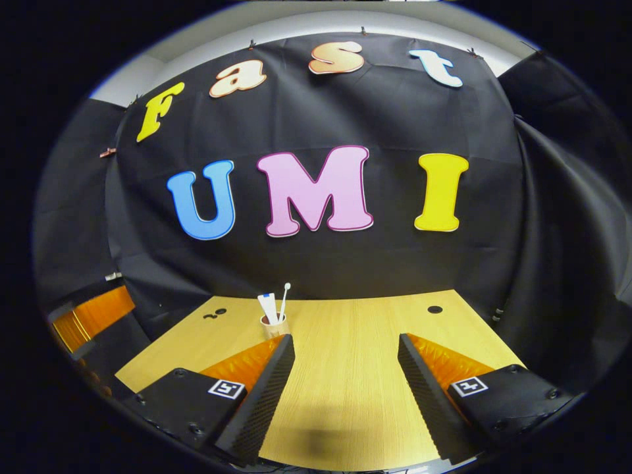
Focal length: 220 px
How far is the point at <237, 299> away from the cup at <274, 329>?
Answer:
The estimated distance from the cup at <274, 329> to the point at <237, 299> is 44.5 cm.
How far is the point at <318, 152> away from the point at <393, 208>?
Answer:
The estimated distance from the point at <393, 208> to the point at <318, 152> is 32.2 cm.
How far is the point at <436, 133> away from the point at <303, 345>?
Answer:
The estimated distance from the point at <303, 345> to the point at <436, 133> is 88.2 cm.
